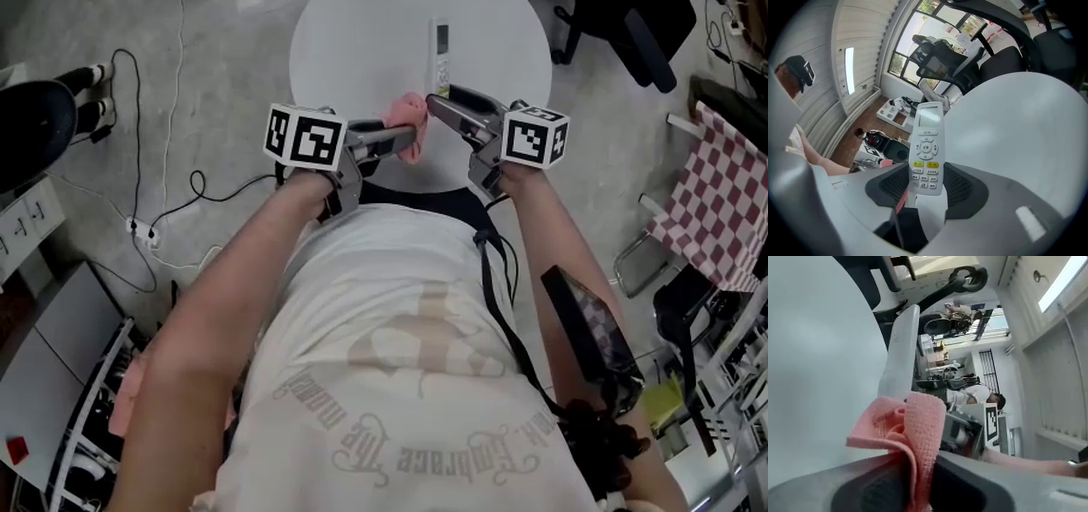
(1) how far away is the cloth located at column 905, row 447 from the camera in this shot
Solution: 9.1 cm.
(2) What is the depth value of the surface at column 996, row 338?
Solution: 424.0 cm.
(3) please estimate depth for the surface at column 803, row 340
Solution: 14.7 cm.
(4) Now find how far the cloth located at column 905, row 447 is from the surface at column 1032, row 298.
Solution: 387.3 cm.
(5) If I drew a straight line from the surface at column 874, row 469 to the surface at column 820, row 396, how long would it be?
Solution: 15.7 cm.
